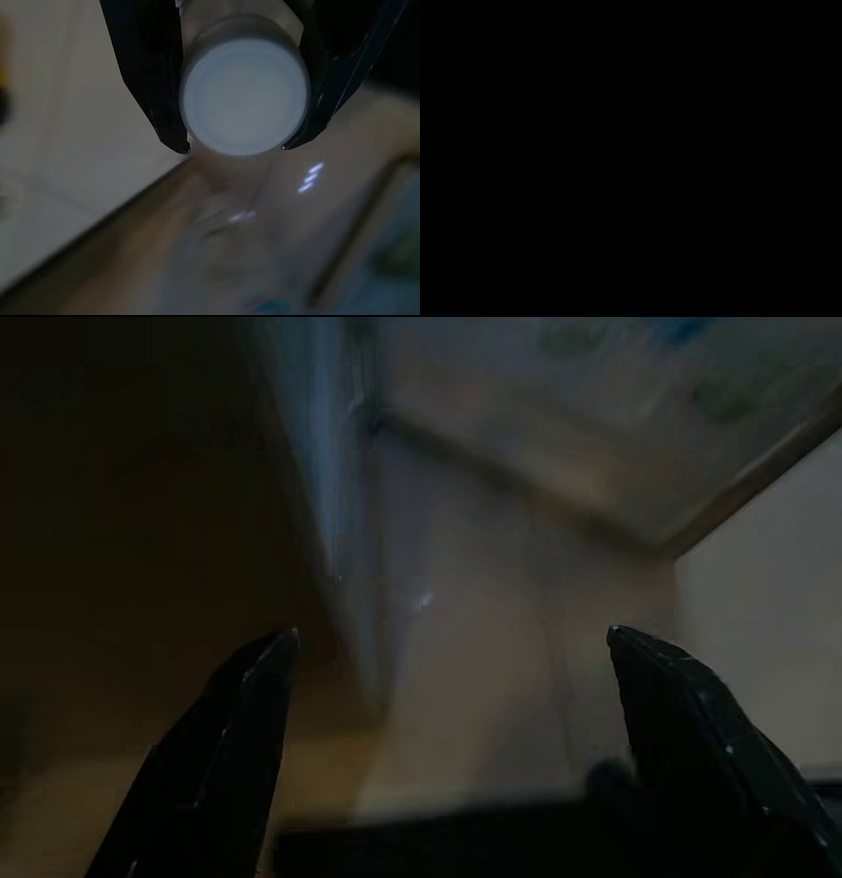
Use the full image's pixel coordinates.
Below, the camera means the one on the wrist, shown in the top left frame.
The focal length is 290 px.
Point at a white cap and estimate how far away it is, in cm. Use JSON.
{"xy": [244, 97], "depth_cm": 7.6}
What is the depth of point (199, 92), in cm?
7.5
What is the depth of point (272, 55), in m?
0.069
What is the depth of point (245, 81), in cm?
7.3
